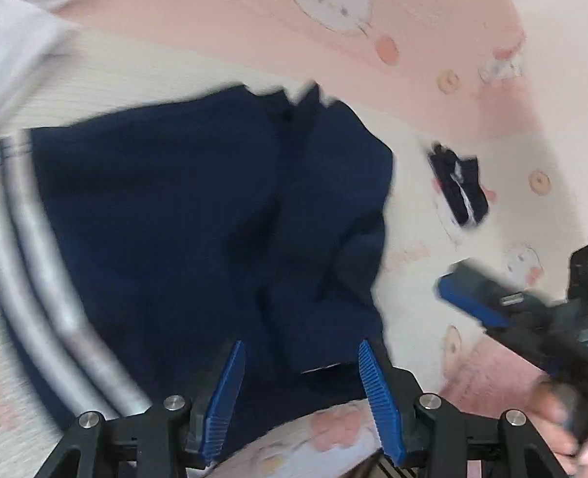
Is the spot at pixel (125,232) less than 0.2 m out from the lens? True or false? True
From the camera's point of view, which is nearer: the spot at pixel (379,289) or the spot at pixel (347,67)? The spot at pixel (379,289)
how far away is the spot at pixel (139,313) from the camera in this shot Roughly 0.140 m
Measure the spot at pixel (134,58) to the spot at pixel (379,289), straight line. Roughly 0.311 m
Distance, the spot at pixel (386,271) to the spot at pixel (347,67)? Roughly 0.333 m
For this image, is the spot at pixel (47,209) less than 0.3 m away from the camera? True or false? True
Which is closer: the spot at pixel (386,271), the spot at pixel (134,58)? The spot at pixel (134,58)
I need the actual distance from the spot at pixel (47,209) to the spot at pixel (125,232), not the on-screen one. Roughly 0.052 m
